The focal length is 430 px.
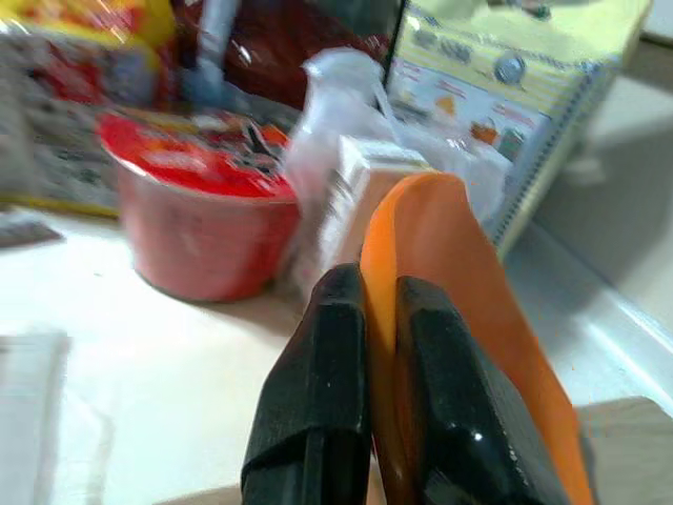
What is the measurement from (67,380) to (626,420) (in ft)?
1.027

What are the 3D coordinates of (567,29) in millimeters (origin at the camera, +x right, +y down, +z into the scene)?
(135, -133, 251)

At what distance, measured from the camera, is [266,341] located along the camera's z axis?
0.244 meters

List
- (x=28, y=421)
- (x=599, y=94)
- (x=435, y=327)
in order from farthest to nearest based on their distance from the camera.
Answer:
(x=599, y=94) → (x=28, y=421) → (x=435, y=327)

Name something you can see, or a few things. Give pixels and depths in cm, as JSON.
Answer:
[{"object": "printed bag", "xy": [514, 94], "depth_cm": 25.9}, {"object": "small carton", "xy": [364, 185], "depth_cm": 19.6}]

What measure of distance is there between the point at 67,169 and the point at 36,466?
175mm

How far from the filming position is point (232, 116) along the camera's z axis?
284 mm

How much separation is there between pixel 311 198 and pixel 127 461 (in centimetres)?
14.1

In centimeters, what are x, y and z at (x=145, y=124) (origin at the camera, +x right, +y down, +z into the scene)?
(-10.9, -7.3, 23.9)

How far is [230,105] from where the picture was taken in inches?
11.67

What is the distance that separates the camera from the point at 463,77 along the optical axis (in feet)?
0.891

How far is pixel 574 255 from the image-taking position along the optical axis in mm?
374

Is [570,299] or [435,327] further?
[570,299]

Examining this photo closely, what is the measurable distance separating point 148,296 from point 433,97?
0.720 feet

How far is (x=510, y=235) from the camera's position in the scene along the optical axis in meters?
0.311

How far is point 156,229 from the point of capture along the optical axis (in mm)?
223

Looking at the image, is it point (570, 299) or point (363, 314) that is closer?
point (363, 314)

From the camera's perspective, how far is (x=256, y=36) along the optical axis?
27.9 centimetres
